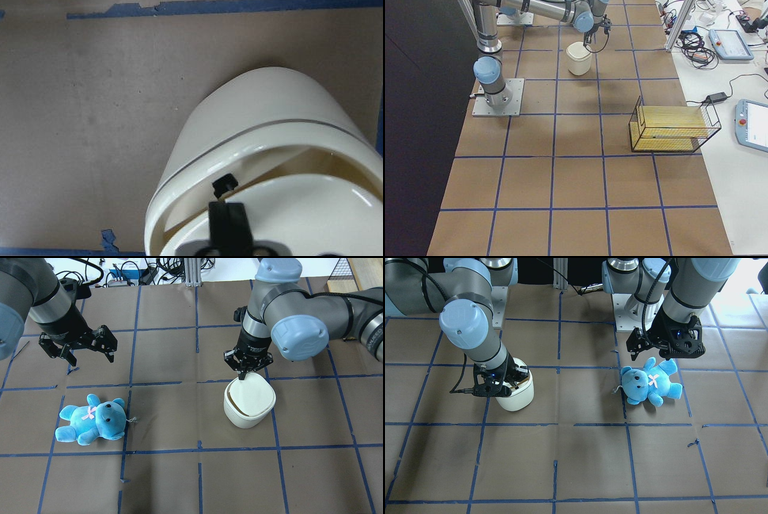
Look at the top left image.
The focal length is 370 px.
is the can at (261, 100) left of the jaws No.
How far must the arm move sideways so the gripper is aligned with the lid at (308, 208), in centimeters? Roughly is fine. Right by 4 cm.
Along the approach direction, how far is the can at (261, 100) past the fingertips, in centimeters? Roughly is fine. 5 cm.
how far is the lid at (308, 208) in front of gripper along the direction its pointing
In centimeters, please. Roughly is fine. 1 cm.
